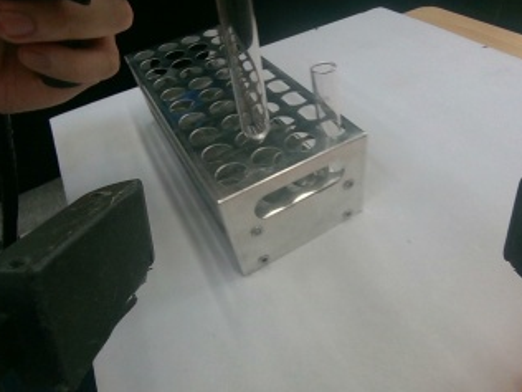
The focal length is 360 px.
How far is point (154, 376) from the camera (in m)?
0.203
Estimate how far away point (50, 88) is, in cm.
20.9
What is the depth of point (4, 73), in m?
0.197
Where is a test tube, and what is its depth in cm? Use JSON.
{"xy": [322, 71], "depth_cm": 20.4}
